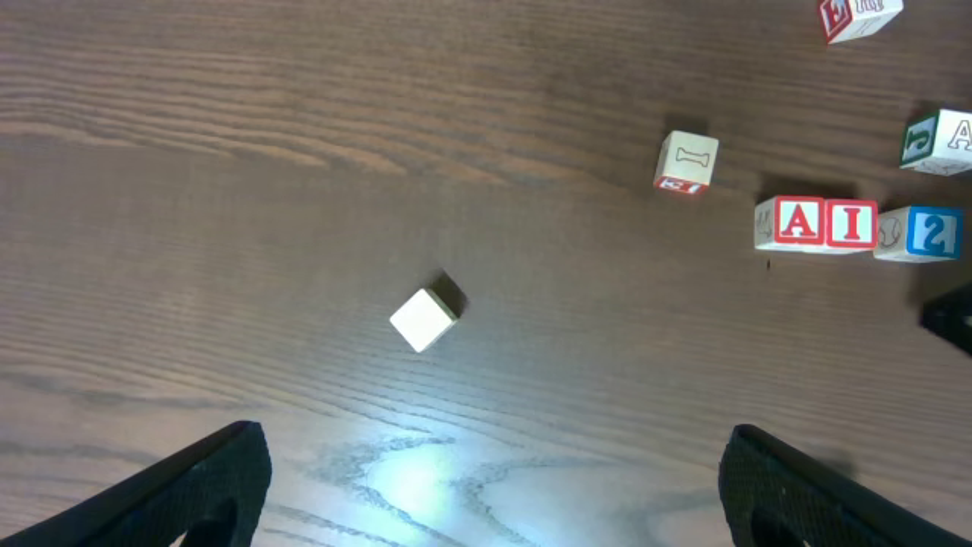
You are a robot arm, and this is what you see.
What's the straight-line gap from fingertip to the plain wood block at x=422, y=318 in cm?
22.8 cm
